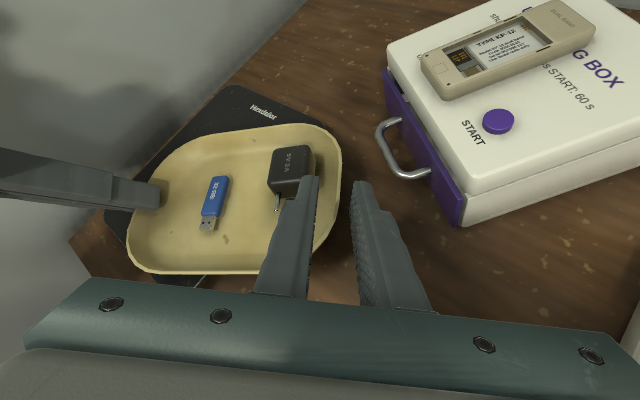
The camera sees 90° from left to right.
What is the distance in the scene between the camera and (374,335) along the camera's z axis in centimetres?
7.0

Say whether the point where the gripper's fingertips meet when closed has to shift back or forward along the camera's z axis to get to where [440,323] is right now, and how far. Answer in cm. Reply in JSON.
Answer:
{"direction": "back", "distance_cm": 13.3}

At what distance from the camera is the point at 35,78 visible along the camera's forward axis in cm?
30.2

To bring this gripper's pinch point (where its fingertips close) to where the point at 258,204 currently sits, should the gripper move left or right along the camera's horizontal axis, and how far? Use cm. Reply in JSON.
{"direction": "left", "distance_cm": 6.5}

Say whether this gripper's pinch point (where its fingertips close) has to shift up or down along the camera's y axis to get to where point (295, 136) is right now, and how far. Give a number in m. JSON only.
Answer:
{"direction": "up", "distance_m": 0.059}

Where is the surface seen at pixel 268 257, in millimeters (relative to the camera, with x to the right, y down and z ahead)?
(-18, 20, 112)

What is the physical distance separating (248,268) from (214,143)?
0.15 meters

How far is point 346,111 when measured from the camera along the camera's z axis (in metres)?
0.35

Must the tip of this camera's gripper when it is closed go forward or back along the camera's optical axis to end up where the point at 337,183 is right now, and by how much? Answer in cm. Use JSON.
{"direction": "forward", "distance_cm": 4.3}

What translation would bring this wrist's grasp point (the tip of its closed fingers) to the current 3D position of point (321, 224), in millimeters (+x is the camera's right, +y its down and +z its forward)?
(-8, 23, 49)

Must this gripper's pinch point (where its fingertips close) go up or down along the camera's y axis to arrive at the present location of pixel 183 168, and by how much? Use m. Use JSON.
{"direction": "up", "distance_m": 0.030}

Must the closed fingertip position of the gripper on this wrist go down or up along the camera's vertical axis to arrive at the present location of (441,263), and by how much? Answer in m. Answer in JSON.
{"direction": "down", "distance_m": 0.052}

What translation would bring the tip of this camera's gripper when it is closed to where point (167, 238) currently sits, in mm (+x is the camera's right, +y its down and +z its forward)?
(-150, 39, 86)

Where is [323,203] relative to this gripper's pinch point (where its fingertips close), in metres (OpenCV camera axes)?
(-0.007, 0.006, 0.061)

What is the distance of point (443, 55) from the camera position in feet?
0.76

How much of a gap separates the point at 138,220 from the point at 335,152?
0.19m

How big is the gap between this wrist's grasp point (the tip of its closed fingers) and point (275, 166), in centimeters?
8.4

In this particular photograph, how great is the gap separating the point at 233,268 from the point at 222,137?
0.467 ft

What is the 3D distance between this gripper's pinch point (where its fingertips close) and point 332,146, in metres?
0.09

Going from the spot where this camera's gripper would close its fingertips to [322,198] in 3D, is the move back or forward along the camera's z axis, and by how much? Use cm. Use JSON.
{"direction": "forward", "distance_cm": 6.5}
